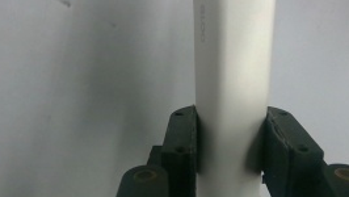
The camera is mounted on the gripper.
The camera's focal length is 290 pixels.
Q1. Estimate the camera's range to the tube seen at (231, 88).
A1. 78 mm from the camera.

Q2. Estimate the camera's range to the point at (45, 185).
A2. 115 mm from the camera.

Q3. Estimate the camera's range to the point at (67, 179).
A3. 119 mm from the camera.

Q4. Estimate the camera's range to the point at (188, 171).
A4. 71 mm from the camera.

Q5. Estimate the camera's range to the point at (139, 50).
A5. 122 mm from the camera.

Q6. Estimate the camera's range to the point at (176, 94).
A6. 134 mm from the camera.

